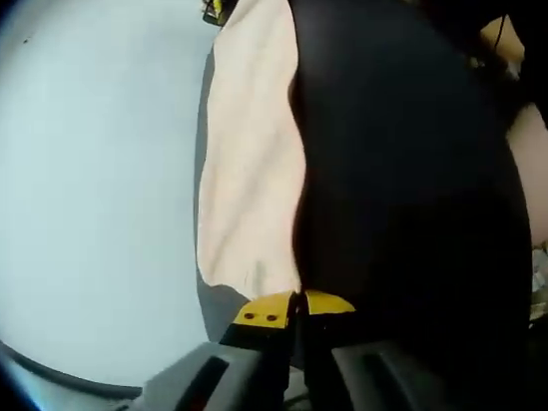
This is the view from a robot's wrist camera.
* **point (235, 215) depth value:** 21.7 centimetres
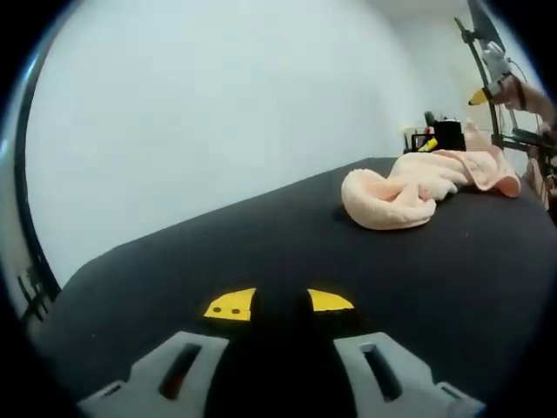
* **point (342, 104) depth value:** 63.8 centimetres
